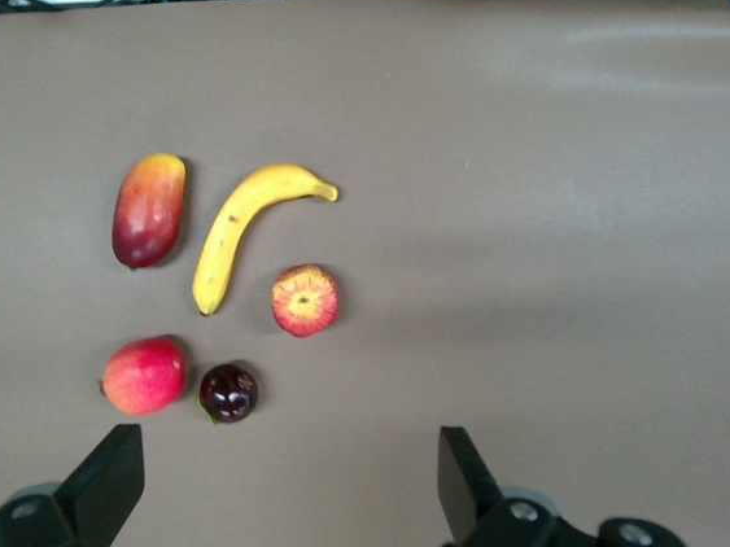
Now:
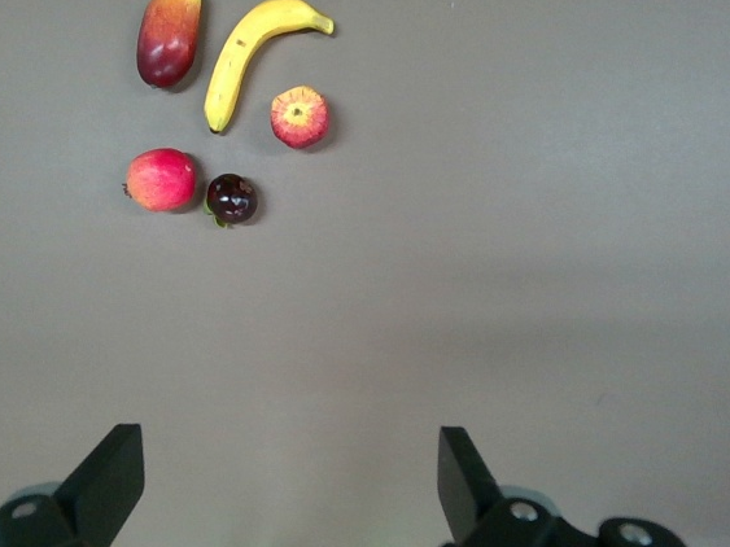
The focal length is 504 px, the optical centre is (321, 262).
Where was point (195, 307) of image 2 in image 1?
[187, 513]
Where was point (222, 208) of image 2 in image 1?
[217, 407]
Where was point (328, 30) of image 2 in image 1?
[332, 198]
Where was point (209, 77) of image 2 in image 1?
[197, 254]
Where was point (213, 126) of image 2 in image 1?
[203, 310]
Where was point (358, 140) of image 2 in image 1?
[370, 315]
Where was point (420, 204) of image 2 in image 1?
[444, 382]
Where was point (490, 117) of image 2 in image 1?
[516, 283]
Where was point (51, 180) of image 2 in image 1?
[10, 373]
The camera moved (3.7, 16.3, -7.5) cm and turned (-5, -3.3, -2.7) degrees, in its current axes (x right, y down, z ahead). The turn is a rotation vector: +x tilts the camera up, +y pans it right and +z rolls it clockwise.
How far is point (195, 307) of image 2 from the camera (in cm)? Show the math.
Match in image 1: (187, 513)
Lens distortion: small
Corrected for the turn = (187, 513) rotated by (5, 3.3, 2.7) degrees = (212, 452)
Shift in y = 452 − 307 = 145 px
Pixels from centre = 452 − 262 = 190 px
Depth = (focal length × move down − pixels from centre × move ahead) ÷ shift = (504 × 16.3 − 190 × (-7.5)) ÷ 145 = (8215.2 − (-1425)) ÷ 145 = 9640.2 ÷ 145 = 66.5 cm
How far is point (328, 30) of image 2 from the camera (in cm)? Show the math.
Match in image 1: (332, 198)
Lens distortion: small
Corrected for the turn = (332, 198) rotated by (5, 3.3, 2.7) degrees = (366, 154)
Shift in y = 154 − 30 = 124 px
Pixels from centre = 154 − 262 = -108 px
Depth = (focal length × move down − pixels from centre × move ahead) ÷ shift = (504 × 16.3 − (-108) × (-7.5)) ÷ 124 = (8215.2 − 810) ÷ 124 = 7405.2 ÷ 124 = 59.7 cm
